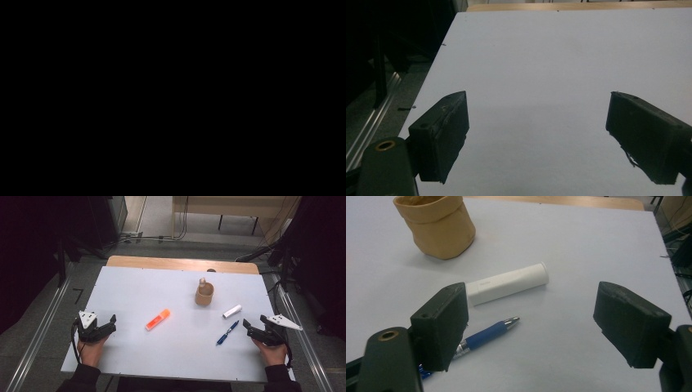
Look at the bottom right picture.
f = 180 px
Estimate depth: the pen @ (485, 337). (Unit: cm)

approx. 16.0 cm

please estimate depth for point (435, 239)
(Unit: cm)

approx. 22.6 cm

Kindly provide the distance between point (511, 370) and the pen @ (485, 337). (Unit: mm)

approx. 36 mm

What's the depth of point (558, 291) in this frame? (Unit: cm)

approx. 20.1 cm

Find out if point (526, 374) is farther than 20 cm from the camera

no

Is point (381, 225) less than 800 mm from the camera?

yes

